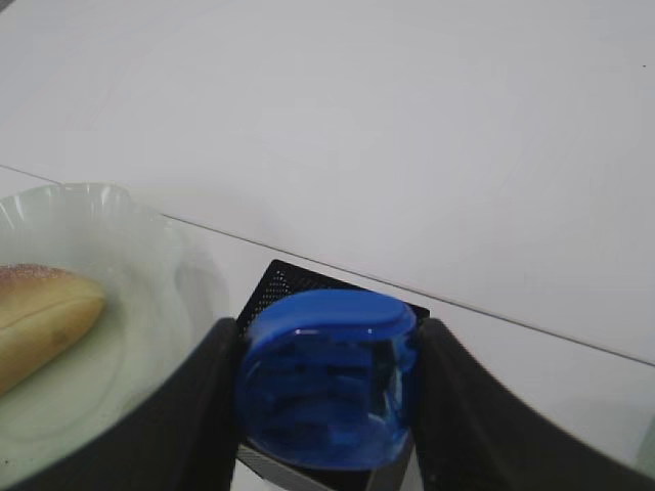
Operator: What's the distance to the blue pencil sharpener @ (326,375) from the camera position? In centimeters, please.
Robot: ~10 cm.
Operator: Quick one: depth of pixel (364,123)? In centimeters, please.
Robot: ~42 cm.
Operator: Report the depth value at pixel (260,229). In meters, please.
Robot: ~0.37 m.
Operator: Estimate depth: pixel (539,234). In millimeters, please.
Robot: ~334 mm.
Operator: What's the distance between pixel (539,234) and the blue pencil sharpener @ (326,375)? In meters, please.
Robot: ~0.27 m.
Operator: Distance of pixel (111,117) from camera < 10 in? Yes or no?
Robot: No.
